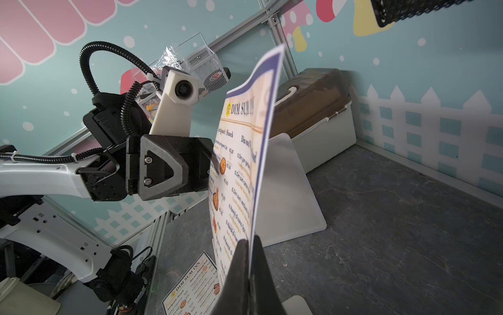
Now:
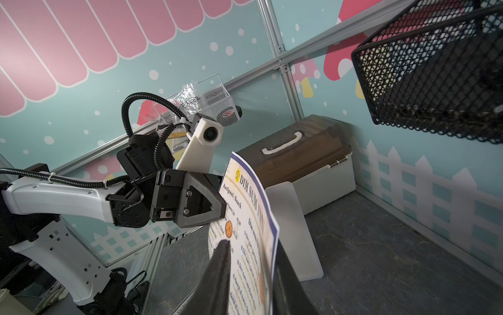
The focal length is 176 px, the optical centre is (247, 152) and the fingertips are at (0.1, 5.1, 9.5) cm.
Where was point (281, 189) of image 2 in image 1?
[277, 141]
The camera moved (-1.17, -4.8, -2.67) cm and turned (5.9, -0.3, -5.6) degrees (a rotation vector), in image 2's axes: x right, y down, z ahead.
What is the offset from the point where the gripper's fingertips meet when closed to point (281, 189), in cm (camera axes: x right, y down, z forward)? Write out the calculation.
Same point in image 1: (277, 141)
Lens distortion: small, but non-square pixels can throw off triangulation
Estimated depth ≈ 35.4 cm
Right of the camera ≈ 6.8 cm
Down from the camera ≈ 6.9 cm
From the fingertips = (right, down, depth) − fingertips = (6.8, 6.9, 35.4) − (0.1, 5.1, 9.5) = (6.7, 1.8, 25.9) cm
Is that point where the fingertips would close? no
